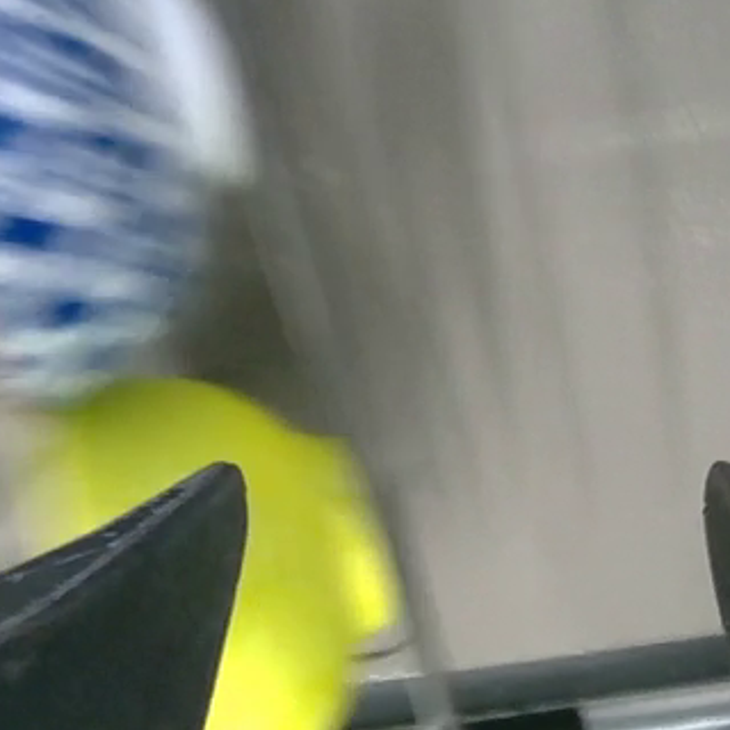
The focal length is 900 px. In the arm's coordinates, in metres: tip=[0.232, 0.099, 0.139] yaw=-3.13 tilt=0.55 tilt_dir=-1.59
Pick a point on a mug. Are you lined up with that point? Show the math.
Mug: at (318, 580)
Where the gripper would land: (471, 288)
Error right in the picture ≈ -0.035 m
Error up in the picture ≈ -0.044 m
Picture right, in the arm's axes = (cos(yaw), sin(yaw)) = (cos(-3.13), sin(-3.13)) = (-1.000, -0.012)
Picture up, in the arm's axes = (-sin(yaw), cos(yaw)) = (0.012, -1.000)
Move = error right · picture right + error up · picture up = -0.035 · (-1.000, -0.012) + (-0.044) · (0.012, -1.000) = (0.034, 0.044) m
New position = tip + move = (0.232, 0.099) + (0.034, 0.044) = (0.266, 0.143) m
Distance to move = √(0.034² + 0.044²) = 0.056 m
Lined up (within 0.02 m)? 0.056 ≥ 0.02, so no
